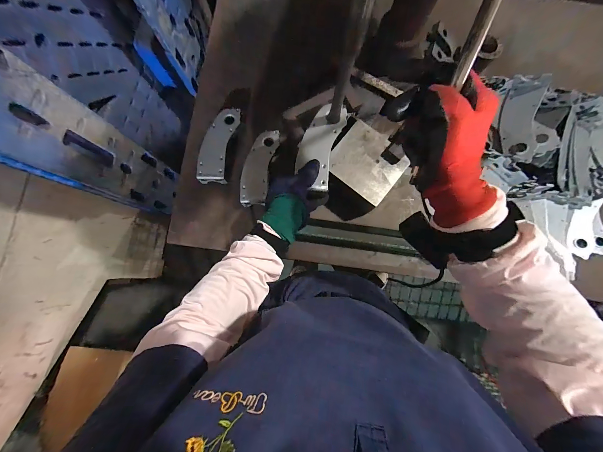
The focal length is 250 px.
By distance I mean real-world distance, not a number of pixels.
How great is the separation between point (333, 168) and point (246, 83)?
373 millimetres

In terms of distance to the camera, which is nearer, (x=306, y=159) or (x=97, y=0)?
(x=306, y=159)

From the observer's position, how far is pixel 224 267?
367 millimetres

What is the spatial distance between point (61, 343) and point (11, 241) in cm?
32.9

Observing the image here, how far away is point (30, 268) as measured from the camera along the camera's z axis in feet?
1.949

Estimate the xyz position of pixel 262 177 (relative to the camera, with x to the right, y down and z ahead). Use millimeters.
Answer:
(-87, -108, 562)

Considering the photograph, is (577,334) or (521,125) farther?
(521,125)

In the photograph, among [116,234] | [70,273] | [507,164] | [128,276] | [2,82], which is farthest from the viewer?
[128,276]

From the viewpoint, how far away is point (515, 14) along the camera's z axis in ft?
2.041

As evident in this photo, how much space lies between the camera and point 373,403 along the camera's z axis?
18.5 cm

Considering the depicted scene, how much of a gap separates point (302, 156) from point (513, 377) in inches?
15.94

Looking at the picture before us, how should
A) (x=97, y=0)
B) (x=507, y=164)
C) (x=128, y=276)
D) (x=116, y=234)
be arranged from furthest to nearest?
(x=128, y=276) → (x=116, y=234) → (x=97, y=0) → (x=507, y=164)

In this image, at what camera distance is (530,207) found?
1.730 ft

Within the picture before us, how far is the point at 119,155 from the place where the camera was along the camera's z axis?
59.2cm

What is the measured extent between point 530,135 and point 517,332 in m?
0.480

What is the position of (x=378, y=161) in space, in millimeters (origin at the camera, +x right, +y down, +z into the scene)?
(142, -119, 465)

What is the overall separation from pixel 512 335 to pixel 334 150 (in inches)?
14.12

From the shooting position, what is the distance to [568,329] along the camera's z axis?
22.3 cm

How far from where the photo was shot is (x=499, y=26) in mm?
634

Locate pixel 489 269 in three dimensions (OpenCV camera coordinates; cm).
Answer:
(17.2, 4.0, 23.2)

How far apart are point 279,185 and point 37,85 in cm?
41.2

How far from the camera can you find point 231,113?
581 millimetres

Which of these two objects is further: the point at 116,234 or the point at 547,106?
the point at 116,234
